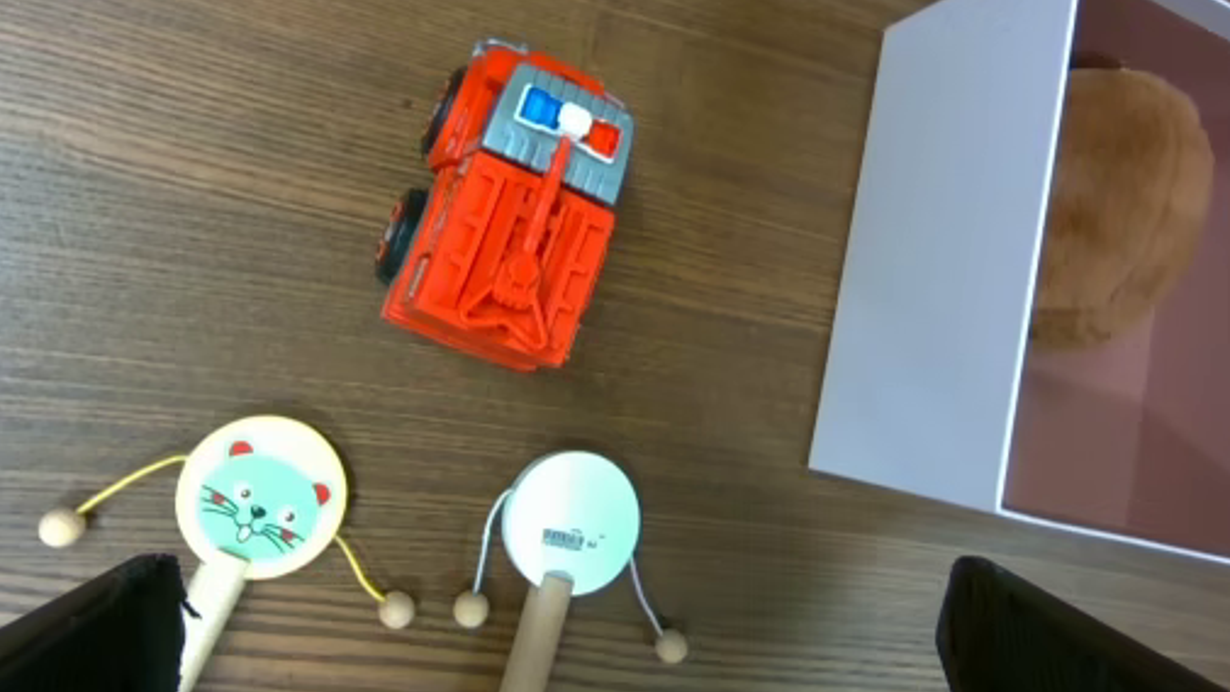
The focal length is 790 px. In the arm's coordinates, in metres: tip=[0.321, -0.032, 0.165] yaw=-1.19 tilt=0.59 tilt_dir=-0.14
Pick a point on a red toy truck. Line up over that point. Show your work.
Red toy truck: at (493, 252)
Spot straight below the gripper: (392, 439)
Gap right in the picture ≈ 0.017 m
Gap up in the picture ≈ 0.056 m
Picture right, in the arm's axes = (cos(yaw), sin(yaw)) = (cos(-1.19), sin(-1.19)) = (0.372, -0.928)
Picture up, in the arm's axes = (-sin(yaw), cos(yaw)) = (0.928, 0.372)
Move = gap right × picture right + gap up × picture up = 0.017 × (0.372, -0.928) + 0.056 × (0.928, 0.372) = (0.058, 0.005) m
New position = tip + move = (0.321, -0.032) + (0.058, 0.005) = (0.379, -0.027) m
Length of the move = √(0.058² + 0.005²) = 0.058 m
Lined up already (within 0.02 m)? 0.058 ≥ 0.02, so no
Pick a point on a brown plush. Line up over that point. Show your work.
Brown plush: at (1136, 157)
Spot straight below the gripper: (392, 439)
Gap right in the picture ≈ 0.242 m
Gap up in the picture ≈ 0.100 m
Picture right, in the arm's axes = (cos(yaw), sin(yaw)) = (cos(-1.19), sin(-1.19)) = (0.372, -0.928)
Picture up, in the arm's axes = (-sin(yaw), cos(yaw)) = (0.928, 0.372)
Move = gap right × picture right + gap up × picture up = 0.242 × (0.372, -0.928) + 0.100 × (0.928, 0.372) = (0.183, -0.187) m
New position = tip + move = (0.321, -0.032) + (0.183, -0.187) = (0.504, -0.219) m
Length of the move = √(0.183² + (-0.187)²) = 0.262 m
Lined up already (within 0.02 m)? 0.262 ≥ 0.02, so no
